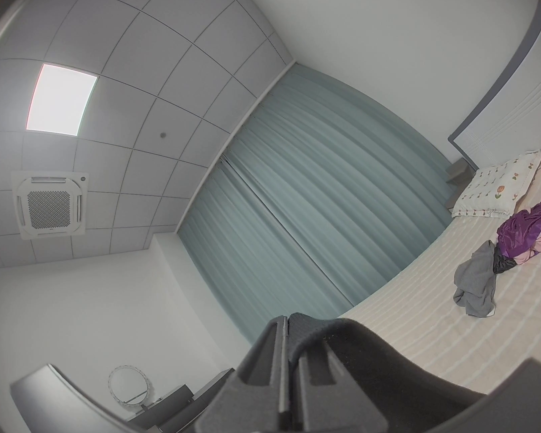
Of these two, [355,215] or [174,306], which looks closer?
[355,215]

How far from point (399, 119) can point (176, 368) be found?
3884 millimetres

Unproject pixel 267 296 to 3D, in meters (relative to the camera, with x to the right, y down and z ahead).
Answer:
(-0.044, 0.992, 2.038)

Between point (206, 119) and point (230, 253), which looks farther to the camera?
point (230, 253)

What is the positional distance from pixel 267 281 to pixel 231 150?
5.951ft

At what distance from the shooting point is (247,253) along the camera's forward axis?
2192 mm

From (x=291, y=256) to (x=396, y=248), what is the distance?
1.088 m

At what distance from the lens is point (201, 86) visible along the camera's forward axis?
1.556m

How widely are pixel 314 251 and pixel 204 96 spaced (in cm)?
208.3

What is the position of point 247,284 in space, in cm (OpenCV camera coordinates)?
(-32.0, 89.0, 219.6)

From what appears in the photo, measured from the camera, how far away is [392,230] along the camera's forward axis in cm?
137.6

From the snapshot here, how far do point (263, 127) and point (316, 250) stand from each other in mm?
1639

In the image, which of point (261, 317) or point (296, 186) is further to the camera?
point (261, 317)

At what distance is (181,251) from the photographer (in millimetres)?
2774

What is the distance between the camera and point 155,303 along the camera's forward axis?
2144 mm

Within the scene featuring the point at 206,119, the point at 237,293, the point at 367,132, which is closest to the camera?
the point at 367,132

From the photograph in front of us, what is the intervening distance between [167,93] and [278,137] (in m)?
1.300

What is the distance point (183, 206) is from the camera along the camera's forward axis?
2.726 meters

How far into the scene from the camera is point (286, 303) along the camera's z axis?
6.269 ft

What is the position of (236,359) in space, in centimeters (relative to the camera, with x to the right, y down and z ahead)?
(-49.5, 191.4, 190.7)

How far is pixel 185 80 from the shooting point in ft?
4.608

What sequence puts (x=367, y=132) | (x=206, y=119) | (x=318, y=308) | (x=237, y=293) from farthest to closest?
(x=237, y=293) → (x=206, y=119) → (x=318, y=308) → (x=367, y=132)

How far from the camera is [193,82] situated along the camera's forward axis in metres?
1.469
